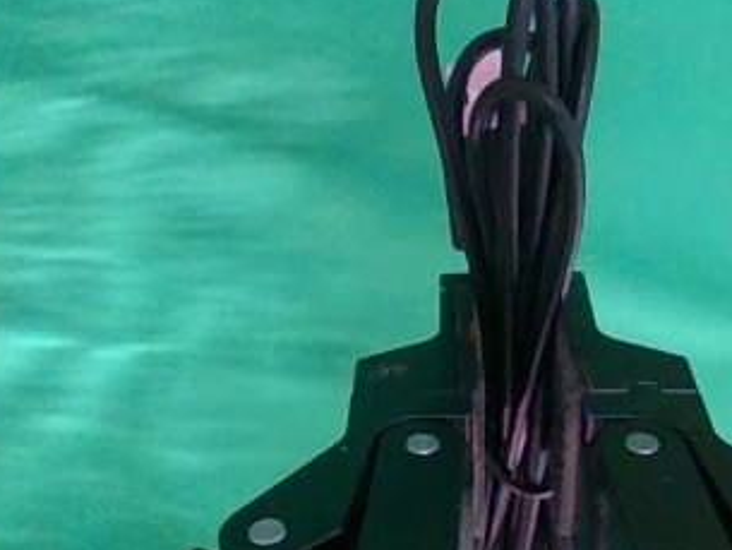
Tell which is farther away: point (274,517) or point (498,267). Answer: point (498,267)
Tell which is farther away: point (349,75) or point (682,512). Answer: point (349,75)
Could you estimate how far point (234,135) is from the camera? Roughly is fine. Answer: around 26 cm
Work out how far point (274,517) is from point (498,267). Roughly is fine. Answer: around 5 cm
